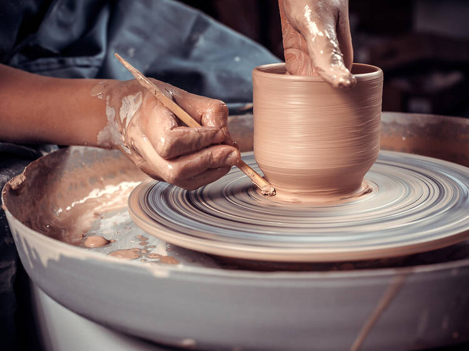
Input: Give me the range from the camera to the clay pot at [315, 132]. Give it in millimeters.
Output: roughly 633 mm
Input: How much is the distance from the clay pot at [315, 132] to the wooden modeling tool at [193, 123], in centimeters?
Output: roughly 9.6 cm
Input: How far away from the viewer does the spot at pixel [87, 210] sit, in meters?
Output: roughly 0.763 m
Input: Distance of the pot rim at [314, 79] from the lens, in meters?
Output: roughly 0.618 m
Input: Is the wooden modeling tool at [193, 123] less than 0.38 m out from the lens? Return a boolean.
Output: false
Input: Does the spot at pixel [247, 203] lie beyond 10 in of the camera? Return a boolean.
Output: true
